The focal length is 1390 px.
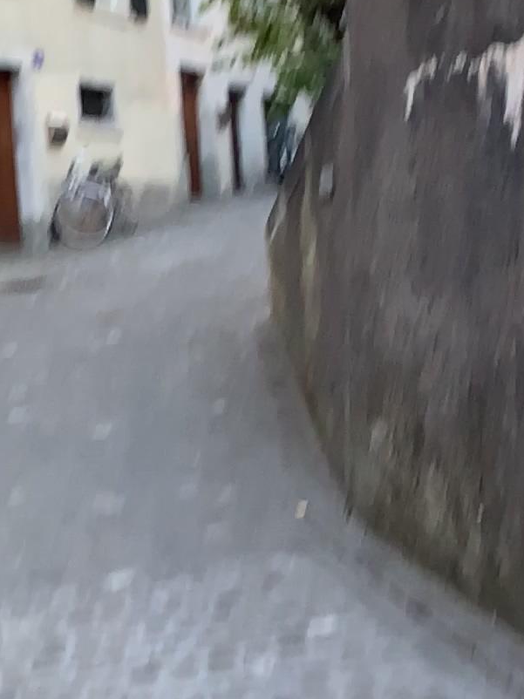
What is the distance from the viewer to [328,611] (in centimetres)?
453

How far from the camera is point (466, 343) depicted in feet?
13.9

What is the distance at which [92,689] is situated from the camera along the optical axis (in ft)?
13.4

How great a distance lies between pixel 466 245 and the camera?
4.27m

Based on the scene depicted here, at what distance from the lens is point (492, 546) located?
13.5 ft
